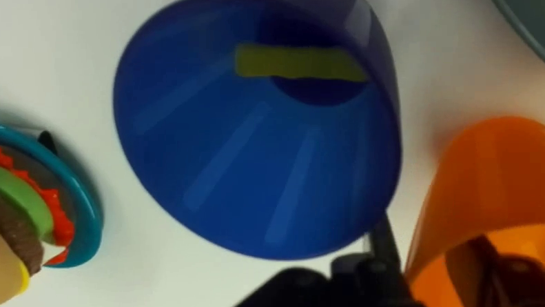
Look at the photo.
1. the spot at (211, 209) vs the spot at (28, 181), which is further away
the spot at (28, 181)
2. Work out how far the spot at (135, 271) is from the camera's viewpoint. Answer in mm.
302 mm
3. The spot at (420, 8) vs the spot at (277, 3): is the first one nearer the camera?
no
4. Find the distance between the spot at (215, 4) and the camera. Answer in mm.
121 mm
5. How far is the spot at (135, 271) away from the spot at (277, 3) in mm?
228 mm
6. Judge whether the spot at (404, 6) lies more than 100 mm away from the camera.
yes
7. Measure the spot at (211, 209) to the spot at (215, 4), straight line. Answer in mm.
62 mm
